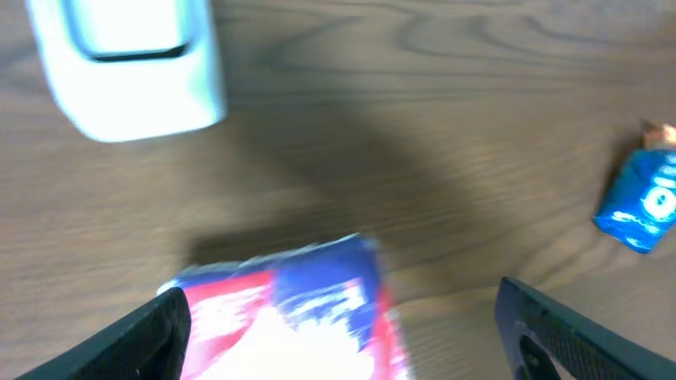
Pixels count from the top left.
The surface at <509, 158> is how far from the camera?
About 13.1 in.
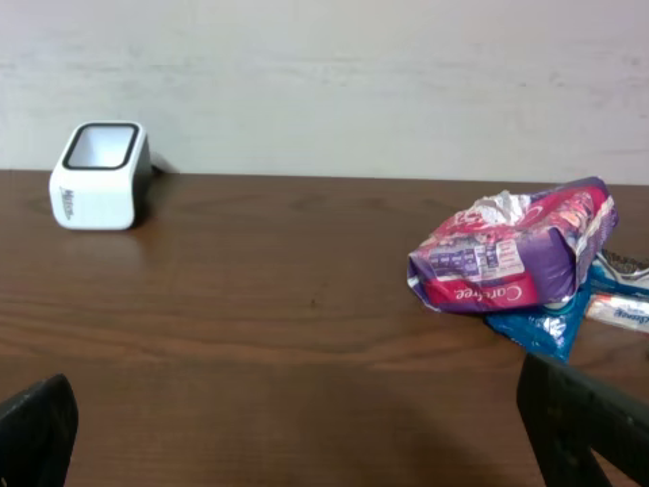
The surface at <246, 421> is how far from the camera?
About 10.9 in.
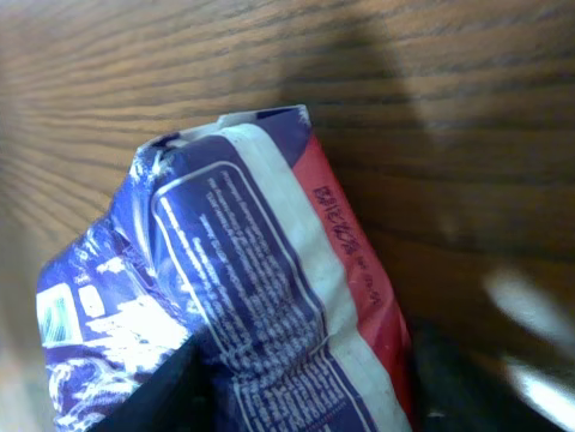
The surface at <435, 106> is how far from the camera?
About 3.5 in.
